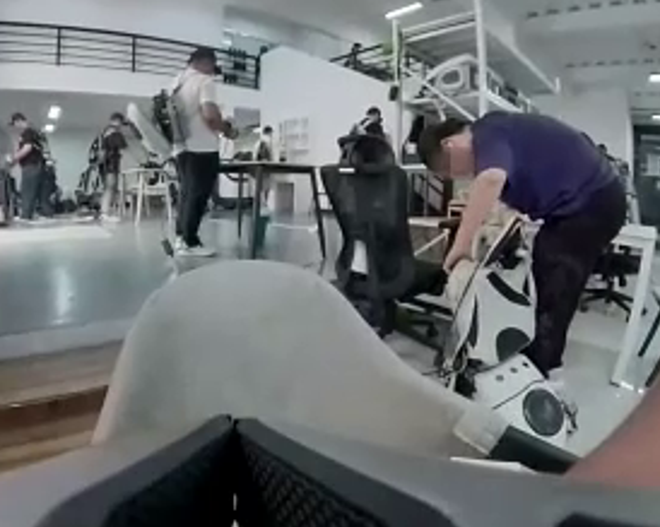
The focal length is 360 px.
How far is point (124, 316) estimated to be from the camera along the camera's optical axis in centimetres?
139.6

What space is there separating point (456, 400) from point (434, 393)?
0.03m

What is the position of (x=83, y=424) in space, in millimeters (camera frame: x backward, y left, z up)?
(-969, 784, -563)

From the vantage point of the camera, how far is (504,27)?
3.29 m

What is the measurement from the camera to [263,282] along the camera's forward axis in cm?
42.6

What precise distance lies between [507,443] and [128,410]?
41.9cm

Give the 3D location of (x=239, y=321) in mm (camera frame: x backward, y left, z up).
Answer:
(-399, 99, -66)

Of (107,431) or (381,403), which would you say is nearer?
(107,431)

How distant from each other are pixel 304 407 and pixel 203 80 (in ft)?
7.98

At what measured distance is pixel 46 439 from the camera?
852 millimetres

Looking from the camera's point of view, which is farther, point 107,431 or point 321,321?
point 321,321

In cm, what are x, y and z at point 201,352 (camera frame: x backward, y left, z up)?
(-35.8, 13.1, -9.6)

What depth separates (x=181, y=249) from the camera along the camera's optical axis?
251.0 cm

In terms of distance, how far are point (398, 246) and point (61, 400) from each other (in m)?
1.50

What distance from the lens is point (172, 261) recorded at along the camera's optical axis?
240.3 cm

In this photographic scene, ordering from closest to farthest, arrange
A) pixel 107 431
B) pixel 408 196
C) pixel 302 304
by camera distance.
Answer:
pixel 107 431, pixel 302 304, pixel 408 196

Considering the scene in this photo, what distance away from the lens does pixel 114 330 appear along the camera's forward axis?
4.396 feet

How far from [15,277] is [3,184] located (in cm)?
369.2

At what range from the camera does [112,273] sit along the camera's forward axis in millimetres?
1998

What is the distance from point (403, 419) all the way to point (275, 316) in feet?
0.68

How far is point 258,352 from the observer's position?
0.41m

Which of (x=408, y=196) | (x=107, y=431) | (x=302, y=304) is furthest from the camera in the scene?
(x=408, y=196)
